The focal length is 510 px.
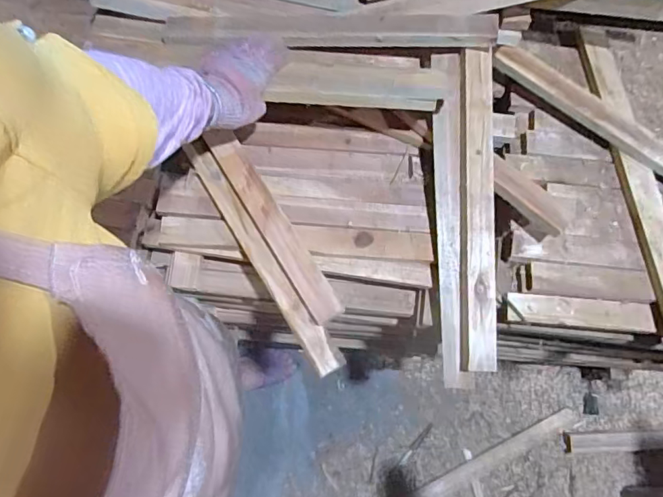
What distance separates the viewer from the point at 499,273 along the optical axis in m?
0.78

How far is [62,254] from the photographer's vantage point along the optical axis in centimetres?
23.5

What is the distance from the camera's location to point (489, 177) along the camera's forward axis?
2.333ft

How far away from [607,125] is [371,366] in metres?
0.79

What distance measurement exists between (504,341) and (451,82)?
0.53 meters

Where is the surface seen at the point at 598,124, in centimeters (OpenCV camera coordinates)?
(41.1, -19.0, 79.1)

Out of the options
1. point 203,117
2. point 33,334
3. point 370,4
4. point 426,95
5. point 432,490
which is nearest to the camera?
point 33,334

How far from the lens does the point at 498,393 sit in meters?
1.30

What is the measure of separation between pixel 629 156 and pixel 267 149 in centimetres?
55.0

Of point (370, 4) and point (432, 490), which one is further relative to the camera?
point (432, 490)

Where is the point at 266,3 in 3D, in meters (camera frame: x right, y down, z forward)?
(-0.098, -0.369, 0.774)

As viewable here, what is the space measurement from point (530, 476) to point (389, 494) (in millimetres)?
333

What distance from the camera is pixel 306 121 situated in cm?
82.2

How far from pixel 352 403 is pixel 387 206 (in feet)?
2.27

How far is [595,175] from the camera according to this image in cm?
78.3

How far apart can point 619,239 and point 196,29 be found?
2.312 ft

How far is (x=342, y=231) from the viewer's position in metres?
0.75

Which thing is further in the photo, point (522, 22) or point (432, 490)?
point (432, 490)

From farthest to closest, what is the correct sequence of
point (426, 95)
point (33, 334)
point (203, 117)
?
1. point (426, 95)
2. point (203, 117)
3. point (33, 334)

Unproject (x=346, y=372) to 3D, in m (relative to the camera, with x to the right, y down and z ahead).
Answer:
(0.038, 0.317, 1.319)

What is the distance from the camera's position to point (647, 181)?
761 millimetres

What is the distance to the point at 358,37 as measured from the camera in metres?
0.73

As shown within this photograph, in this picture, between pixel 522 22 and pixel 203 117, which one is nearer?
pixel 203 117
